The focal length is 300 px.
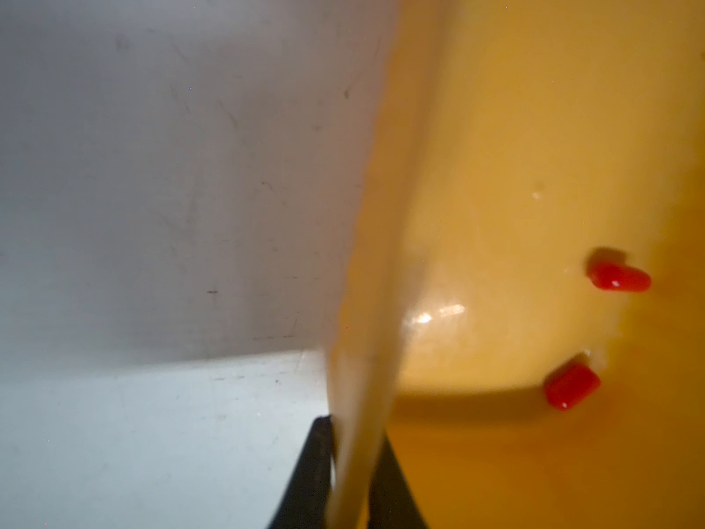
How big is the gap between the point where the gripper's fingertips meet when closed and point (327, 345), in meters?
0.031

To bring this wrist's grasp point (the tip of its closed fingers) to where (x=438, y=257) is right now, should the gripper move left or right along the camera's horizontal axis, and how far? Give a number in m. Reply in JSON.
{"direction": "right", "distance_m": 0.033}

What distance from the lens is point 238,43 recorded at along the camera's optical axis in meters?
0.084

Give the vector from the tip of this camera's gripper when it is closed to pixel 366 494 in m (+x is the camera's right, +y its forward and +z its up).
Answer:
(0.005, -0.027, -0.001)

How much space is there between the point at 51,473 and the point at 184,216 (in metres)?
0.107

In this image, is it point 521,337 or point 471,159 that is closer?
point 471,159

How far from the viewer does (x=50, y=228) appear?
0.288 ft

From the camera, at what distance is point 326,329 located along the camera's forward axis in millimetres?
118

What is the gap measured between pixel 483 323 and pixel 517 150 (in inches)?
2.46

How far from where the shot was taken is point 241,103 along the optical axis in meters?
0.088

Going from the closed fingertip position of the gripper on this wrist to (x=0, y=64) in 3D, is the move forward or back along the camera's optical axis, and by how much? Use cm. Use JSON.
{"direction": "back", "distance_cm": 2.1}

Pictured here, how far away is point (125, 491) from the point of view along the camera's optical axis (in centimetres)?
11.9

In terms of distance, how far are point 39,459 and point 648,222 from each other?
0.814 feet

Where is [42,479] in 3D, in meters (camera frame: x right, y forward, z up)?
(-0.116, 0.110, -0.075)

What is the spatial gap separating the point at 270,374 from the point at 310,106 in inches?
3.69

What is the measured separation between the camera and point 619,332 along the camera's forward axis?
13.7cm

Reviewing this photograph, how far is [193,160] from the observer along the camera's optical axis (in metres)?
0.090

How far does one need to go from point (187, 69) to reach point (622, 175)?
0.499ft

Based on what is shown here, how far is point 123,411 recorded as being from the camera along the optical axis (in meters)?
0.110

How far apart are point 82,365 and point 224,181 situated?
78mm

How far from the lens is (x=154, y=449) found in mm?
117

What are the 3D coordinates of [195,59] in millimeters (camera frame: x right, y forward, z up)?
(-45, 83, 55)

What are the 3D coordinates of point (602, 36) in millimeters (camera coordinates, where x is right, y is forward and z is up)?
(79, 94, 68)

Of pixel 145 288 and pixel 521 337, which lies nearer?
pixel 145 288
